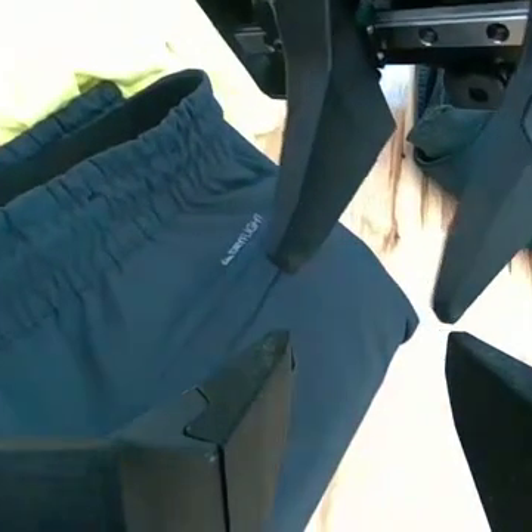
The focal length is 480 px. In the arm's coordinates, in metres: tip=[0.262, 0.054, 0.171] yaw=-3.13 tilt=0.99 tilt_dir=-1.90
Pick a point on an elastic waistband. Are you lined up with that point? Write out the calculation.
Elastic waistband: at (71, 192)
Going straight down, the gripper lands at: (220, 454)
Offset right in the picture: about -0.085 m
Offset up in the picture: about 0.098 m
Picture right, in the arm's axes = (cos(yaw), sin(yaw)) = (cos(-3.13), sin(-3.13)) = (-1.000, -0.012)
Picture up, in the arm's axes = (-sin(yaw), cos(yaw)) = (0.012, -1.000)
Move = offset right * picture right + offset up * picture up = -0.085 * (-1.000, -0.012) + 0.098 * (0.012, -1.000) = (0.086, -0.097) m
New position = tip + move = (0.262, 0.054) + (0.086, -0.097) = (0.348, -0.043) m
Distance to move = sqrt(0.086^2 + (-0.097)^2) = 0.130 m
Lined up (within 0.02 m)? 0.130 >= 0.02, so no
